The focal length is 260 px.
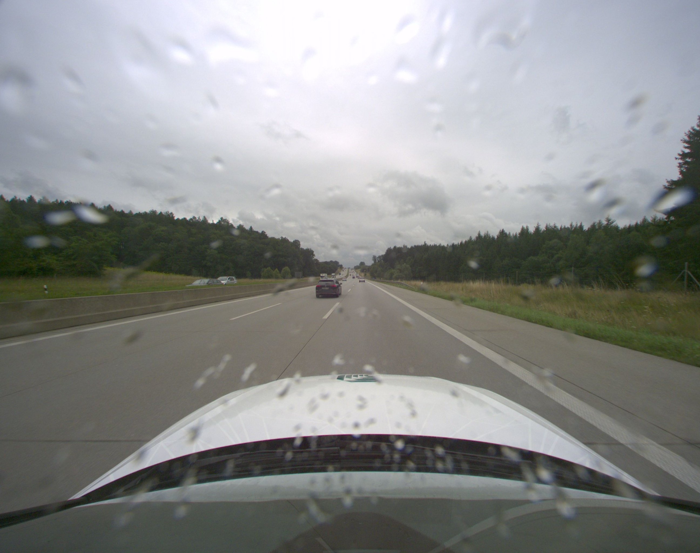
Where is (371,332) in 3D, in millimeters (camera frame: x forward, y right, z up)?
(7174, 448, -1547)

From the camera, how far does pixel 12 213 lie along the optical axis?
3141 centimetres

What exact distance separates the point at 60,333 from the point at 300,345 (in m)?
7.44

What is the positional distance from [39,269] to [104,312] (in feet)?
136

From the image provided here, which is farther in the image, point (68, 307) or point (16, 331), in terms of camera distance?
point (68, 307)

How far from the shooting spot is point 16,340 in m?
6.89

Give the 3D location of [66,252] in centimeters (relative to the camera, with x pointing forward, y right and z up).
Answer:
(4035, -4449, 339)

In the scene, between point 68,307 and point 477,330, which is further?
point 68,307

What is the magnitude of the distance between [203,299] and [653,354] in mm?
18835

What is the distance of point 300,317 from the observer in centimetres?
1021

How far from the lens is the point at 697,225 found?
32.3 metres

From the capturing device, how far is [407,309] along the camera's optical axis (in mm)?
12196

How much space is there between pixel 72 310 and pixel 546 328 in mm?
15099

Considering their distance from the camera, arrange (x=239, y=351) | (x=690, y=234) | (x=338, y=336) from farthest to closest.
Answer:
(x=690, y=234) → (x=338, y=336) → (x=239, y=351)

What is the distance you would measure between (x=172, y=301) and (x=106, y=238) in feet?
139

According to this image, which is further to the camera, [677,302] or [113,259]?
[113,259]

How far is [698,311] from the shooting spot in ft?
26.2

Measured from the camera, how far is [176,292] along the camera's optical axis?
14027 millimetres

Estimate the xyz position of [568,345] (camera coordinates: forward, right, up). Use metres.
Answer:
(5.59, 4.55, -1.49)

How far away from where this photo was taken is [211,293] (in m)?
17.3

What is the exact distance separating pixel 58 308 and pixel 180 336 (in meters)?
5.34

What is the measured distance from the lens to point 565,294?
13.9 m

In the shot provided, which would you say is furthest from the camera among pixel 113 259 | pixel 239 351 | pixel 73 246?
pixel 113 259
